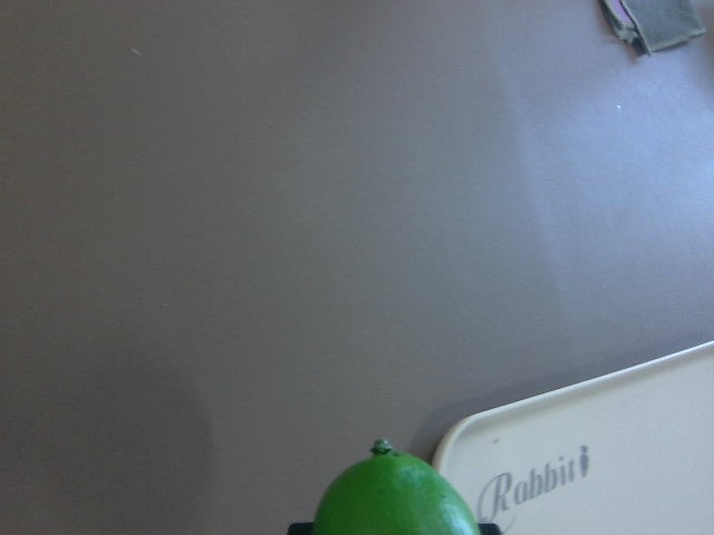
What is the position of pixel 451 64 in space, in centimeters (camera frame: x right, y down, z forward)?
(6.3, -14.0, 35.0)

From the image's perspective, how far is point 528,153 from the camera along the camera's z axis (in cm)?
35.9

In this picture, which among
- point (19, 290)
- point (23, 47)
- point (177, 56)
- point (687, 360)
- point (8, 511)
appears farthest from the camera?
point (687, 360)

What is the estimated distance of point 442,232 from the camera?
307 millimetres

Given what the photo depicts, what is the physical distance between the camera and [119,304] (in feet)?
0.72

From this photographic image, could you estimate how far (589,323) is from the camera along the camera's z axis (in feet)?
1.12

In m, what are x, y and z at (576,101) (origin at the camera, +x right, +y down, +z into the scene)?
(0.168, -0.130, 0.399)

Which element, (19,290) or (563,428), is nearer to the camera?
(19,290)

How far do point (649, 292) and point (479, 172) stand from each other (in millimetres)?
162

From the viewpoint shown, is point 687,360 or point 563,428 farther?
point 687,360

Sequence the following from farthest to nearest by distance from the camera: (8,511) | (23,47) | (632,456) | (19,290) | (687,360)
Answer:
(687,360) > (632,456) > (23,47) > (19,290) > (8,511)

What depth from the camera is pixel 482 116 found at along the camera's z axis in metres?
0.35

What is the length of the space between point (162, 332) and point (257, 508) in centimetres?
8.6

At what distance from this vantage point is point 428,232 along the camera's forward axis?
303mm

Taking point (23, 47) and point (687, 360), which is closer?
point (23, 47)

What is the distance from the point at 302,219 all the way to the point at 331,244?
0.02 metres

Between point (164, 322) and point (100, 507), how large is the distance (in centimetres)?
7.5

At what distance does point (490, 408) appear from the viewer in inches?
11.33

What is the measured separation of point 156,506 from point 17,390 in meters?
0.07

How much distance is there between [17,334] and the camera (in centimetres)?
20.1

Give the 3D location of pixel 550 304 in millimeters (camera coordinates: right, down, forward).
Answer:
(123, 22, 330)

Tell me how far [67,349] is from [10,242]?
49mm

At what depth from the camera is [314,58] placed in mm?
301
